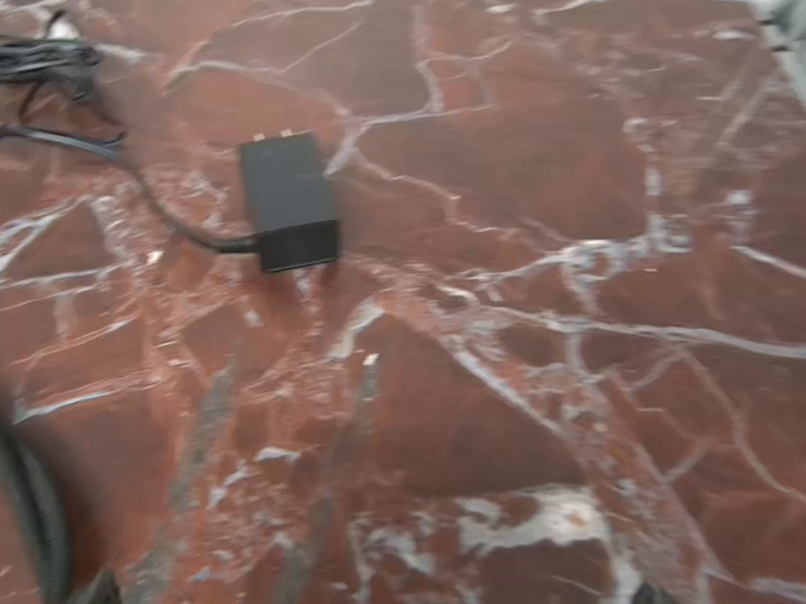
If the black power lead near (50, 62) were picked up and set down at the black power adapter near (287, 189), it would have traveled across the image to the right.
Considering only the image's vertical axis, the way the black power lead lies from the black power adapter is up.
